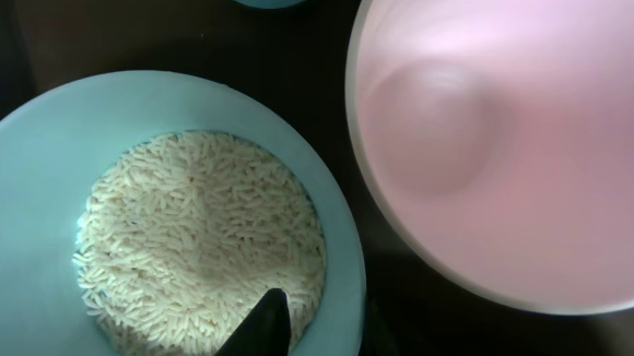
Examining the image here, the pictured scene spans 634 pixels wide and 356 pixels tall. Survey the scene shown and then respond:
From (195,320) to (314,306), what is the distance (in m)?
0.039

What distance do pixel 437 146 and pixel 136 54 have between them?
121mm

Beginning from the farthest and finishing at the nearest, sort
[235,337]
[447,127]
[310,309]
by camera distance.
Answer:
1. [447,127]
2. [310,309]
3. [235,337]

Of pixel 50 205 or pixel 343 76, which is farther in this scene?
pixel 343 76

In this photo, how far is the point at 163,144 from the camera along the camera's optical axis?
0.116m

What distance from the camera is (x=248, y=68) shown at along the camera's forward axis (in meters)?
0.139

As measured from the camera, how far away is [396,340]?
0.067m

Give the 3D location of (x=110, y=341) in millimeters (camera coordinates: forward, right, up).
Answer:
(118, -68, -54)

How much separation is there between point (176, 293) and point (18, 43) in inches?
4.64

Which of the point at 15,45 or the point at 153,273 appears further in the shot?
the point at 15,45

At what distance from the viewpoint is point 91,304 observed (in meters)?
0.117

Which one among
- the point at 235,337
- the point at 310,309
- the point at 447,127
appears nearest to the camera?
the point at 235,337

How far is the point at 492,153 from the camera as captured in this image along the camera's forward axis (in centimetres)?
12.5

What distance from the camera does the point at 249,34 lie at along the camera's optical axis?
5.47 inches

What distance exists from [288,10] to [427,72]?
5.9 cm

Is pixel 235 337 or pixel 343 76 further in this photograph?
pixel 343 76

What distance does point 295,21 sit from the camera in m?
0.139

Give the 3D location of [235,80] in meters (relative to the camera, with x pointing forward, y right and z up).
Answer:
(0.139, -0.032, 0.038)

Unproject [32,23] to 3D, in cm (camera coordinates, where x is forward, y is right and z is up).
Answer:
(14.1, -11.1, 6.0)

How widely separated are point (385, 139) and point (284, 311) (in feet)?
0.232

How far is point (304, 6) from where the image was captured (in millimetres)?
139

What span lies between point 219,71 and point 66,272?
87mm

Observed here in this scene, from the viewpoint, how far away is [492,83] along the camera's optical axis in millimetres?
125
